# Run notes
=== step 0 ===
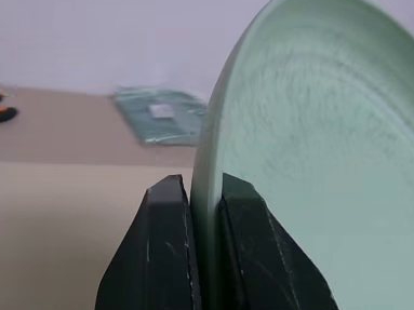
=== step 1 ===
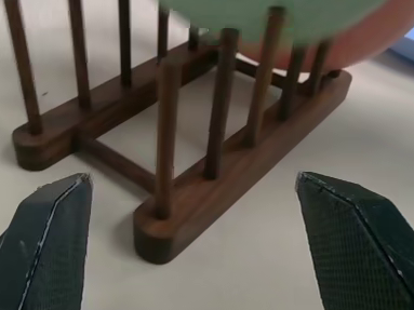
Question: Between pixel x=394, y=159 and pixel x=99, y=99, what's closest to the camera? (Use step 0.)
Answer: Measured from the camera, the closer of pixel x=394, y=159 and pixel x=99, y=99 is pixel x=394, y=159.

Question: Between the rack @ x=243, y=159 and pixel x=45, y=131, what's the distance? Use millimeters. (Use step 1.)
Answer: distance from the rack @ x=243, y=159 to pixel x=45, y=131 is roughly 111mm

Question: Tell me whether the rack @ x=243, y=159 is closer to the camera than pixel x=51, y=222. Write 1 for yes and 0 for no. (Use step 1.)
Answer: 0

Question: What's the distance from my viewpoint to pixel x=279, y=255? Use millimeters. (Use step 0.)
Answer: Relative to the camera, pixel x=279, y=255 sits at a depth of 69mm.

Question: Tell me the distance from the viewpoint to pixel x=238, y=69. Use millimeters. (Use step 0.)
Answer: The depth of pixel x=238, y=69 is 104mm.

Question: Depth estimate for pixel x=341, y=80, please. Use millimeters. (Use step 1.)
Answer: From where the picture was taken, pixel x=341, y=80 is about 305mm away.

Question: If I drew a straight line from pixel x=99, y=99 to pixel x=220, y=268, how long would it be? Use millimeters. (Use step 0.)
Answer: From pixel x=99, y=99 to pixel x=220, y=268 it is 588mm.

